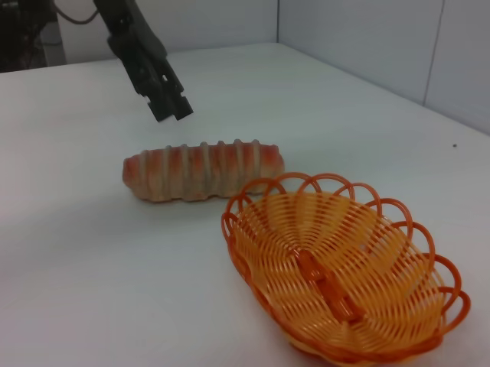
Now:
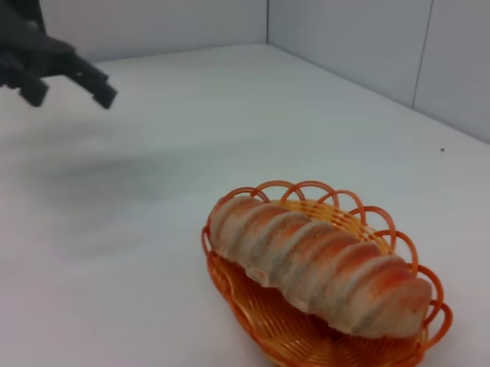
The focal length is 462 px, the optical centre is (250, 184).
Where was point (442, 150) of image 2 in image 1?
[455, 146]
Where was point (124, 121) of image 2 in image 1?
[138, 115]
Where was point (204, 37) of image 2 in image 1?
[216, 35]
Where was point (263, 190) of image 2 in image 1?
[280, 182]
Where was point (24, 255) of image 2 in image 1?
[45, 242]
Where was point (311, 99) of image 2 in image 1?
[322, 96]
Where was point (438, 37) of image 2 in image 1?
[450, 34]
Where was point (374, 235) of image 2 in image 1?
[390, 226]
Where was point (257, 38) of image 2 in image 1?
[268, 37]
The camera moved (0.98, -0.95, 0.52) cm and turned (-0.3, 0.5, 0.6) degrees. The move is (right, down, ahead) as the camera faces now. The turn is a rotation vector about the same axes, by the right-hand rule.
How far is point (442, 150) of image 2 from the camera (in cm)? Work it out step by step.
Match in image 1: (455, 146)
Lens distortion: small
With the camera's turn undone = (455, 146) rotated by (0.3, -0.5, -0.6) degrees = (450, 142)
Parallax in x = 450 - 442 = 8 px, too small to triangulate
Depth by eye ≈ 50.7 cm
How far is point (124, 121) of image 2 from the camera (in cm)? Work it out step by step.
Match in image 1: (138, 115)
Lens distortion: small
With the camera's turn undone = (138, 115) rotated by (0.3, -0.5, -0.6) degrees = (133, 114)
Parallax in x = 133 - 124 = 9 px, too small to triangulate
Depth by eye ≈ 59.1 cm
